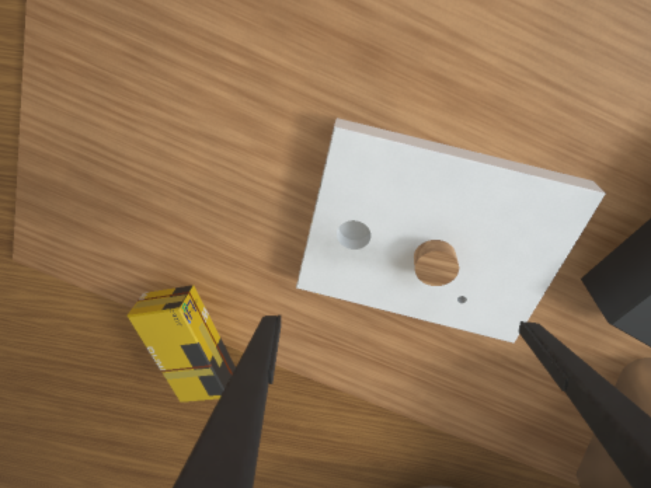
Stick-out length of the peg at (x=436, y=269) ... 0.008 meters
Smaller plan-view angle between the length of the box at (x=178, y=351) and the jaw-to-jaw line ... 72°
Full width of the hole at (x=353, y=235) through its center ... 0.014 meters
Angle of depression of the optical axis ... 56°
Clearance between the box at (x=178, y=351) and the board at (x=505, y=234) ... 0.056 meters
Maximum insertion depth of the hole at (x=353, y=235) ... 0.008 meters
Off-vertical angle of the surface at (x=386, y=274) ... 90°
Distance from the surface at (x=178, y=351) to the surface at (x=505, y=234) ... 0.164 meters
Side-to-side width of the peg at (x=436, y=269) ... 0.017 meters
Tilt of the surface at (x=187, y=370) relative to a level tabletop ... 0°
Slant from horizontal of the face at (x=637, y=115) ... 0°
